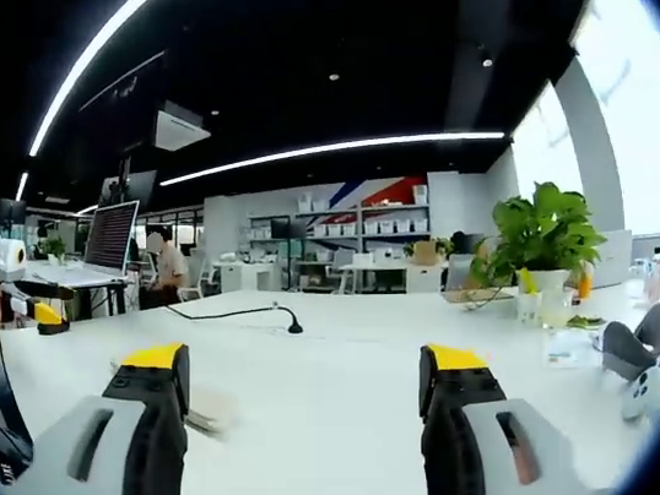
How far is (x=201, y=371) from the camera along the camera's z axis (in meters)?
0.35

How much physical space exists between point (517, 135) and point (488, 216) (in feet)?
5.84

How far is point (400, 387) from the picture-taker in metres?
0.33

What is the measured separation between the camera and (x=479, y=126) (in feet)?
10.54

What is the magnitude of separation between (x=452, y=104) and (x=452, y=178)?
2.20 metres

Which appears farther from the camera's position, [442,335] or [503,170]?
[503,170]

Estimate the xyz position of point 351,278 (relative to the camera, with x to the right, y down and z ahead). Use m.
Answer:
(0.309, 0.448, 3.680)

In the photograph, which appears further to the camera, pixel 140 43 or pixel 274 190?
pixel 274 190

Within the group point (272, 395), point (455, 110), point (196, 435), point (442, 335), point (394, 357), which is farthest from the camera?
point (455, 110)

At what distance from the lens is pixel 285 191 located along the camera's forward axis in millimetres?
5548

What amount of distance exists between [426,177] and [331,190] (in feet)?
6.62

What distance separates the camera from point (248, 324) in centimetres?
66.2

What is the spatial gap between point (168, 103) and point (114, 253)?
2.56 meters

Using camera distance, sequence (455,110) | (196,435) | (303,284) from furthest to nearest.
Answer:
(303,284) → (455,110) → (196,435)

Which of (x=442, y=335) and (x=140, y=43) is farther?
(x=140, y=43)

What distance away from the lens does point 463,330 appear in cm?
54.7

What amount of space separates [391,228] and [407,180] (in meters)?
1.07

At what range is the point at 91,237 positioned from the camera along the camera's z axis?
669 millimetres

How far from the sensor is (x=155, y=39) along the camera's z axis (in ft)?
4.17

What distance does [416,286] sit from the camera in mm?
2709

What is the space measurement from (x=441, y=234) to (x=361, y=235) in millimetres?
1572

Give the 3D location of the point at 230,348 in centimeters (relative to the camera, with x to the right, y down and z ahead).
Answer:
(-20.2, 21.3, 47.9)

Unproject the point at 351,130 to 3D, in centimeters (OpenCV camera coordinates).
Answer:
(34.5, -173.6, 356.5)
